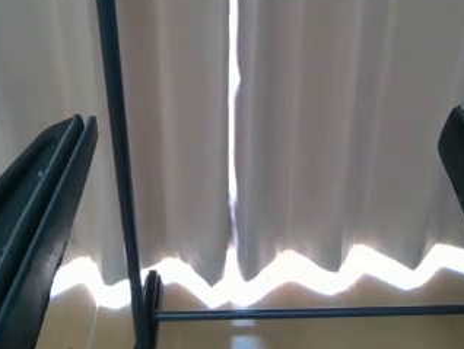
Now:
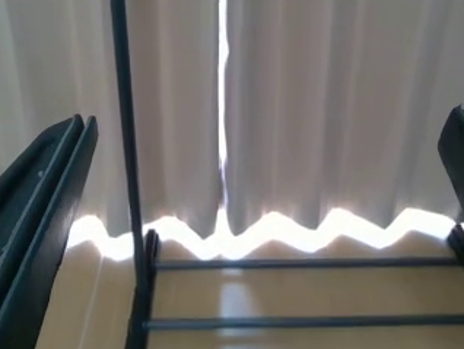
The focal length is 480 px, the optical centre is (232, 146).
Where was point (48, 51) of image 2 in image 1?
[32, 78]
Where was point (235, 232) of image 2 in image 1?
[247, 277]
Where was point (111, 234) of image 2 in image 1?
[106, 281]
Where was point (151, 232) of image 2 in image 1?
[152, 275]
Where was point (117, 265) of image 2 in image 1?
[113, 318]
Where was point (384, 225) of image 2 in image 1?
[413, 265]
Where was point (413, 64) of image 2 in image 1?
[452, 90]
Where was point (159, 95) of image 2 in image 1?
[160, 124]
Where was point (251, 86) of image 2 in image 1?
[265, 116]
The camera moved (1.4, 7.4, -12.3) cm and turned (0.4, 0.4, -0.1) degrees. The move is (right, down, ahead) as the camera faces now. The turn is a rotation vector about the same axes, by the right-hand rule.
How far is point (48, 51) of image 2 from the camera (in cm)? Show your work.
Match in image 1: (32, 78)
Lens distortion: small
Corrected for the turn = (32, 78) rotated by (-0.4, -0.4, 0.1) degrees = (28, 81)
Parallax in y = 81 − 51 = 30 px
Pixels from centre = 81 − 146 = -65 px
Depth = (focal length × move down − pixels from centre × move ahead) ÷ parallax = (480 × 7.4 − (-65) × (-12.3)) ÷ 30 = (3552 − 799.5) ÷ 30 = 2752.5 ÷ 30 = 91.8 cm
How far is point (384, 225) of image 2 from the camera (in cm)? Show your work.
Match in image 1: (413, 265)
Lens distortion: small
Corrected for the turn = (413, 265) rotated by (-0.4, -0.4, 0.1) degrees = (409, 269)
Parallax in y = 269 − 225 = 44 px
Pixels from centre = 269 − 146 = 123 px
Depth = (focal length × move down − pixels from centre × move ahead) ÷ parallax = (480 × 7.4 − 123 × (-12.3)) ÷ 44 = (3552 − (-1512.9)) ÷ 44 = 5064.9 ÷ 44 = 115.1 cm
